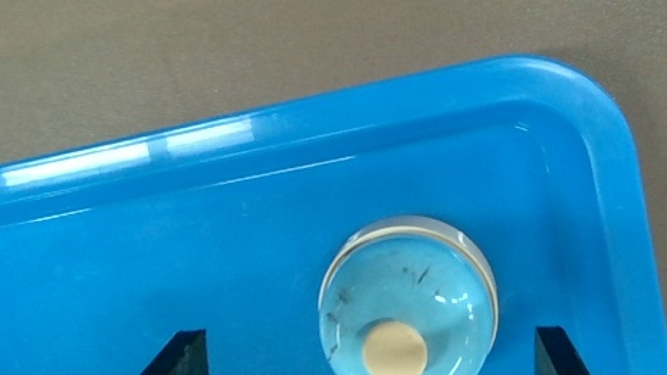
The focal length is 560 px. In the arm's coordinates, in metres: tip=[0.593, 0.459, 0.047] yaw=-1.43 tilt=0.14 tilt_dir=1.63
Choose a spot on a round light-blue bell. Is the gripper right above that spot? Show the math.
Round light-blue bell: pixel (406, 312)
Going straight down, the gripper lands at: (372, 335)
Gap right in the image ≈ 0.010 m
Gap up in the image ≈ 0.006 m
Image right, in the arm's axes = (cos(yaw), sin(yaw)) = (cos(-1.43), sin(-1.43)) = (0.140, -0.990)
Image up, in the arm's axes = (-sin(yaw), cos(yaw)) = (0.990, 0.140)
Move = gap right * image right + gap up * image up = 0.010 * (0.140, -0.990) + 0.006 * (0.990, 0.140) = (0.007, -0.009) m
Target = tip + move = (0.593, 0.459) + (0.007, -0.009) = (0.600, 0.450) m
Distance to move = sqrt(0.007^2 + (-0.009)^2) = 0.011 m
Lined up (within 0.02 m)? 0.011 < 0.02, so yes
